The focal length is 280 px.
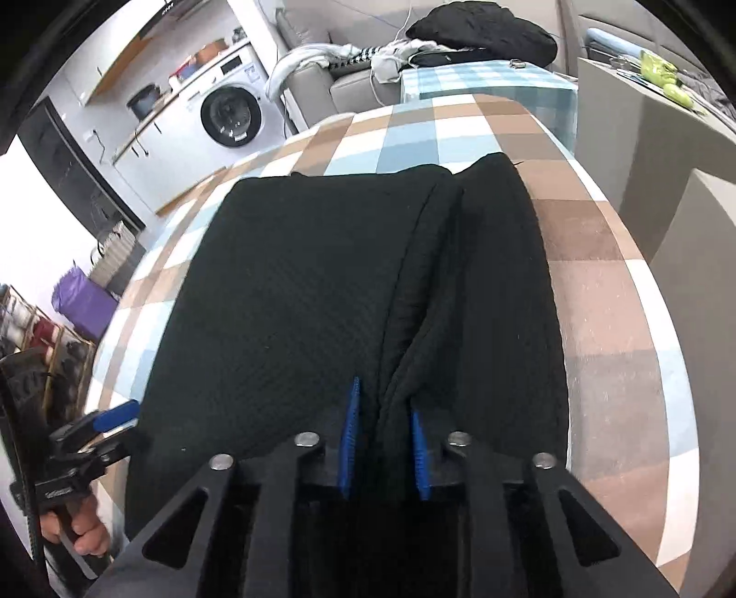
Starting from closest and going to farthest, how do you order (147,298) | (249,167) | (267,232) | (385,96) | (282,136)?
(267,232) → (147,298) → (249,167) → (385,96) → (282,136)

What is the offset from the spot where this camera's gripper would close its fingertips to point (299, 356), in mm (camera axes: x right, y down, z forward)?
(-47, -12, 30)

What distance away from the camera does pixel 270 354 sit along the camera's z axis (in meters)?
0.17

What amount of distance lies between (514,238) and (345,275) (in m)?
0.11

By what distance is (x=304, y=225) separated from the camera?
21.4 cm

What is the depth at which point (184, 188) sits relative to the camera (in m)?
1.90

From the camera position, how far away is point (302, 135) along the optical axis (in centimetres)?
41.3

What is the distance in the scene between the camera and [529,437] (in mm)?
104

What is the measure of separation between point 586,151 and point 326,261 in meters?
0.89

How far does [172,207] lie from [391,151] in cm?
284.6

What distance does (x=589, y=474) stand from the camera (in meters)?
0.09

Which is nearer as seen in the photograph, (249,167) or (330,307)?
(330,307)

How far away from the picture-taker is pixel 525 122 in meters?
0.25

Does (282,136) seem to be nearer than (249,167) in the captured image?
No

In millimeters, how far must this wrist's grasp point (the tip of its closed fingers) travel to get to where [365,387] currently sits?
9

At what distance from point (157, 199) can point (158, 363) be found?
2907 millimetres

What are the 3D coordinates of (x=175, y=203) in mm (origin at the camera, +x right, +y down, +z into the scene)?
(-1964, -1088, 2030)

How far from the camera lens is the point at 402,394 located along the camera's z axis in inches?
4.79

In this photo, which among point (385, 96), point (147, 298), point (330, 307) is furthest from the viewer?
point (385, 96)

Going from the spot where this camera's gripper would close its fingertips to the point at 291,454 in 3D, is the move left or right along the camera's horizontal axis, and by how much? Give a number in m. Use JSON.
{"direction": "left", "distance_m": 0.026}

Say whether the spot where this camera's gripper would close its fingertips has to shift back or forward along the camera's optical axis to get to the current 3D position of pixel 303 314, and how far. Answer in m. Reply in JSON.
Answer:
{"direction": "forward", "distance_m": 0.043}

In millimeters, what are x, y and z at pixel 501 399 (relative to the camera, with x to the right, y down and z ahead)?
(58, 40, 118)

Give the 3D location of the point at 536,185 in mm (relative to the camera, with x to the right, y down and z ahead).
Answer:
(135, -111, 192)

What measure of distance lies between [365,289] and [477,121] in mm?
292

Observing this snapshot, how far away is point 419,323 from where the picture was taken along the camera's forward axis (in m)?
0.14

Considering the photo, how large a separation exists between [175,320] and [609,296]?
1.121ft

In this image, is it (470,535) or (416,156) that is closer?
(470,535)
